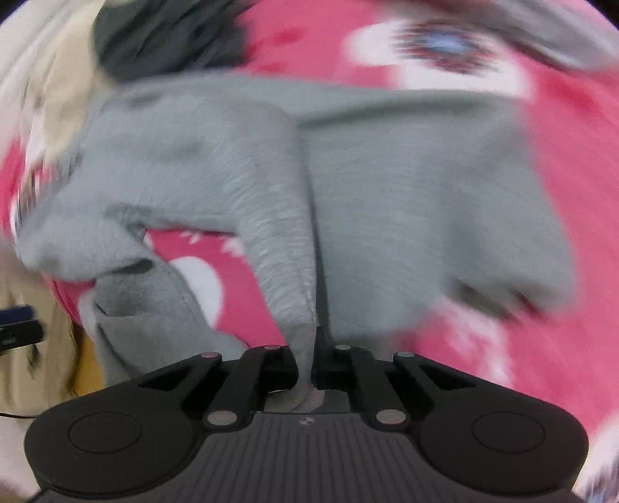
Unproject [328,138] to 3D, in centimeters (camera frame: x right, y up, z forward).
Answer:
(1.6, 12.2, 26.0)

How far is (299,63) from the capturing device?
0.985 ft

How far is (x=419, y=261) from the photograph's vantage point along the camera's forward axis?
0.223 meters

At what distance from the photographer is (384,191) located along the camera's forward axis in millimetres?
236

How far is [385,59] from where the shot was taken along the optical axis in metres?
0.275

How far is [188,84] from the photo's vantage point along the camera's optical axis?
31.8 cm

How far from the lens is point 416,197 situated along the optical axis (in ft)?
0.753

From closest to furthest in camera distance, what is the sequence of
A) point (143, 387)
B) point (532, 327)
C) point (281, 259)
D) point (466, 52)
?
point (143, 387) → point (281, 259) → point (532, 327) → point (466, 52)

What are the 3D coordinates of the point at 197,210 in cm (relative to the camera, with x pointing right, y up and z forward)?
(-10.9, 5.3, 25.9)

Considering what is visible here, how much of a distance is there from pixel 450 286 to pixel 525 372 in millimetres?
109

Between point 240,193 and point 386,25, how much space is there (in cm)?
33.6

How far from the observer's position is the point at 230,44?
1.038ft

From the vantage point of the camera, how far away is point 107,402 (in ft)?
0.176

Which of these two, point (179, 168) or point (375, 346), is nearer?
point (375, 346)

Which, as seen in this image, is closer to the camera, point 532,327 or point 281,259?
point 281,259

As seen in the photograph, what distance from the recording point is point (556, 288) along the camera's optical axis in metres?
0.180

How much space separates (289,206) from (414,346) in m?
0.145

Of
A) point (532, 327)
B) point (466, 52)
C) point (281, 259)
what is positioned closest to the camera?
point (281, 259)

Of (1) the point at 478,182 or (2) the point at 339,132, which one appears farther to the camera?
(2) the point at 339,132

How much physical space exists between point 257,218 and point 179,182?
0.156m

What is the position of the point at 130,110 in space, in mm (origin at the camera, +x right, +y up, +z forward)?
(-273, 234, 327)

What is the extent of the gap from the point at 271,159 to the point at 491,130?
21.4cm

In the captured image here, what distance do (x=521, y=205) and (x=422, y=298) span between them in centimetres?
12.6
